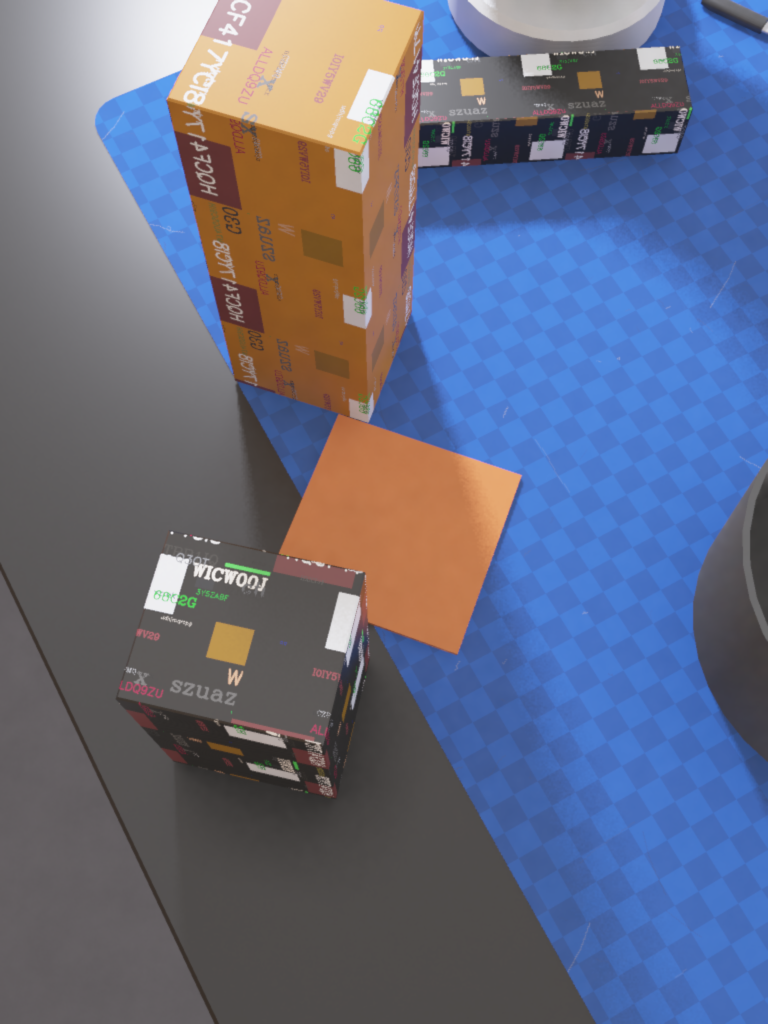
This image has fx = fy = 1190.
Q1. How far away does the box seen at (x=306, y=188) sit from the point where this was shot? Use inches. A rough figure will do. Digits only.
A1. 18

Q2. Which is the closer of the two, the tile seen at (x=404, y=527) or the spot at (x=203, y=614)?
A2. spot at (x=203, y=614)

Q3. depth of the spot at (x=401, y=119)
Use inches. A rough figure will do. Digits only.
A3. 18

Q4. depth of the spot at (x=578, y=25) relative to the spot at (x=276, y=871), how much more
Use inches. A rough figure will do. Digits only.
A4. 5

Q5. How far apart, point to point, are the tile seen at (x=404, y=527) and the box seen at (x=306, y=188)? Use inches. A rough figure will do. Digits only.
A5. 8

Q6. Say which is nearer to the lens: the spot at (x=243, y=617) or the spot at (x=427, y=120).
A6. spot at (x=243, y=617)

Q7. Need depth of the spot at (x=405, y=9) from the camera. Use inches. A rough figure will do. Digits only.
A7. 17

